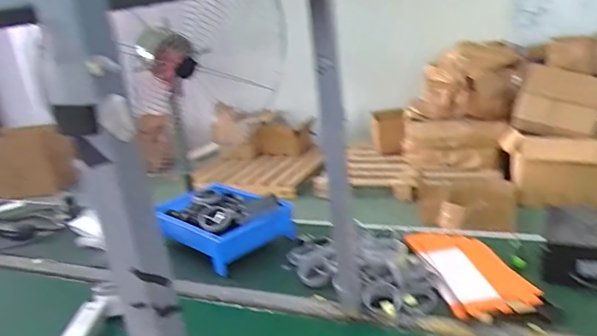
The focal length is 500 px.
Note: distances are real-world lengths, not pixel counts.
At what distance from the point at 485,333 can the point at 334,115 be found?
1.337ft

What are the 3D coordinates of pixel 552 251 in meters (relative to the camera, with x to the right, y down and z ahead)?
(0.428, 0.142, 0.830)

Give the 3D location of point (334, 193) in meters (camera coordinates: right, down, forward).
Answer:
(0.059, 0.042, 0.812)

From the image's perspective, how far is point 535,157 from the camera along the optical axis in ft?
8.63

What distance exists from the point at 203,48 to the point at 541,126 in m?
1.80

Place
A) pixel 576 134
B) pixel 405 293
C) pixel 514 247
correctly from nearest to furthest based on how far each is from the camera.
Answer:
pixel 405 293 → pixel 514 247 → pixel 576 134

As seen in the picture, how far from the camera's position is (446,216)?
2335mm

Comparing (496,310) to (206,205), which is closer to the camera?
(496,310)

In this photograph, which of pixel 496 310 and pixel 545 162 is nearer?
pixel 496 310

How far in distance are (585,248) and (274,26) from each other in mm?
1316

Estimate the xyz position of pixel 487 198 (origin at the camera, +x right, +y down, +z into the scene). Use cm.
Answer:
(97.0, 15.8, 252.8)

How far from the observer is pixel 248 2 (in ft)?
5.41

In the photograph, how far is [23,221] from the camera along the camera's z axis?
5.054 feet

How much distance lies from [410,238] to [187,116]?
0.99 m

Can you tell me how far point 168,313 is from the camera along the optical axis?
377 millimetres

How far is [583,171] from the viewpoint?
8.306 feet

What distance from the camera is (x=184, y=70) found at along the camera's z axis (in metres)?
1.51

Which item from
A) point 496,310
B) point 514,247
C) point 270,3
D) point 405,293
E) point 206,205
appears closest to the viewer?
point 496,310

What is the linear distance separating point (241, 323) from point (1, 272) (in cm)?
84.4

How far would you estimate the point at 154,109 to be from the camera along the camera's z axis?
1717 millimetres

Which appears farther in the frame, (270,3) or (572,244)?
(270,3)

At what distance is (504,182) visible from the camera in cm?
246.5

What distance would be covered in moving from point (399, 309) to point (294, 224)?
0.40 meters
